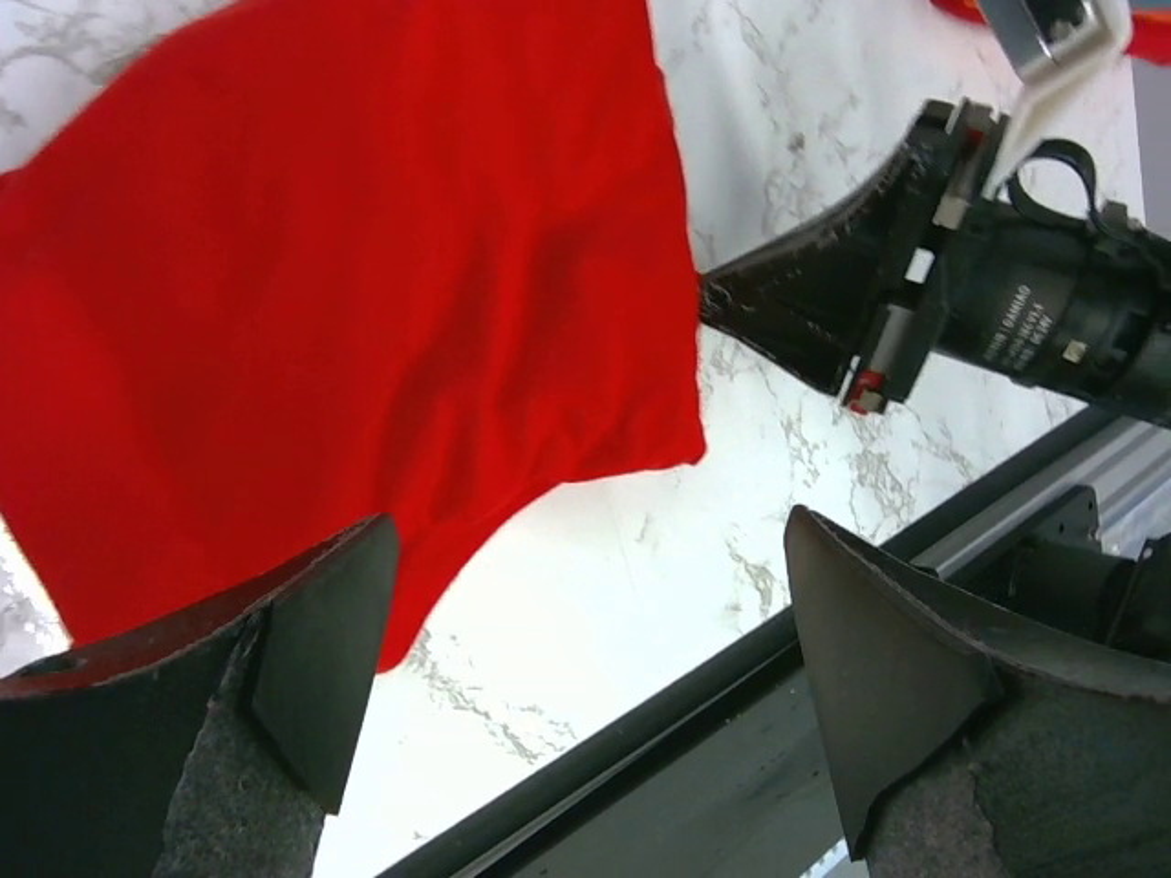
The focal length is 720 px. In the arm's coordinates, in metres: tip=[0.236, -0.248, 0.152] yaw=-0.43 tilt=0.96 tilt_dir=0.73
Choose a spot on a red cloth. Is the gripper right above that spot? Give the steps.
Red cloth: pixel (352, 260)
Where the gripper would land: (434, 490)
Offset right in the image ~ -0.028 m
Offset up in the image ~ 0.072 m
Image right, in the arm's axes = (cos(yaw), sin(yaw)) = (cos(-0.43), sin(-0.43)) = (0.909, -0.417)
Image up, in the arm's axes = (-sin(yaw), cos(yaw)) = (0.417, 0.909)
Move = offset right * image right + offset up * image up = -0.028 * (0.909, -0.417) + 0.072 * (0.417, 0.909) = (0.005, 0.077) m
New position = tip + move = (0.236, -0.248) + (0.005, 0.077) = (0.241, -0.171) m
Distance to move = sqrt(0.005**2 + 0.077**2) = 0.077 m
Lined up (within 0.02 m)? 0.077 >= 0.02, so no
